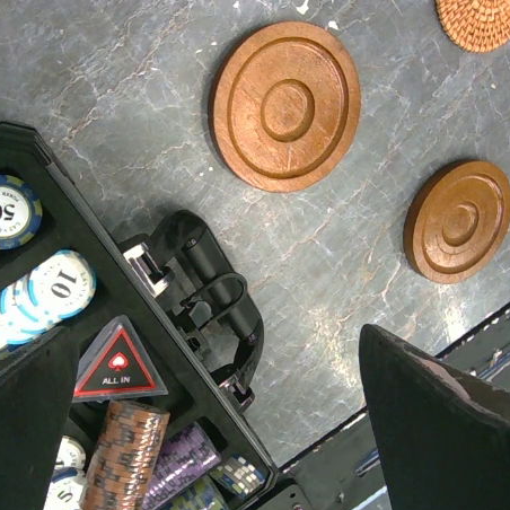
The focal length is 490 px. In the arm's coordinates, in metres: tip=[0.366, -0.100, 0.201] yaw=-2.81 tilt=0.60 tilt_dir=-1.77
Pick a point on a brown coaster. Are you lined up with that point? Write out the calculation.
Brown coaster: at (286, 107)
Going straight down, the gripper lands at: (121, 200)
Gap right in the image ≈ 0.114 m
Gap up in the image ≈ 0.055 m
Image right, in the arm's axes = (cos(yaw), sin(yaw)) = (cos(-2.81), sin(-2.81)) = (-0.946, -0.326)
Image up, in the arm's axes = (-sin(yaw), cos(yaw)) = (0.326, -0.946)
Move = gap right · image right + gap up · image up = 0.114 · (-0.946, -0.326) + 0.055 · (0.326, -0.946) = (-0.090, -0.089) m
New position = tip + move = (0.366, -0.100) + (-0.090, -0.089) = (0.276, -0.189) m
Length of the move = √((-0.090)² + (-0.089)²) = 0.127 m
Lined up (within 0.02 m)? 0.127 ≥ 0.02, so no
